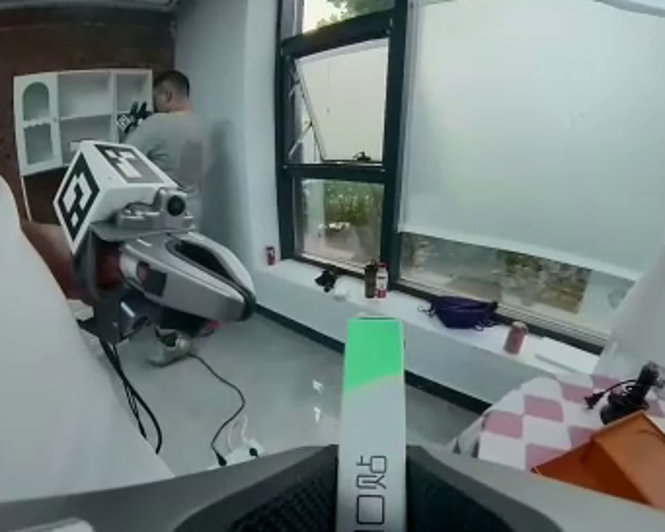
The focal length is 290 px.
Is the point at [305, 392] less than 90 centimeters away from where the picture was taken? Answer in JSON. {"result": false}
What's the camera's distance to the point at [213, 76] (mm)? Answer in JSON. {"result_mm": 1983}
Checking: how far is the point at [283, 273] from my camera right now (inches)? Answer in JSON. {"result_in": 82.5}
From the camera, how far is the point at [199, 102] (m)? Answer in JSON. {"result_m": 2.172}
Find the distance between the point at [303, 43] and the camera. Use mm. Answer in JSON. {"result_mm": 1749}
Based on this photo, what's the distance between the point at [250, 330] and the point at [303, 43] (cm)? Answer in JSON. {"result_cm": 199.2}
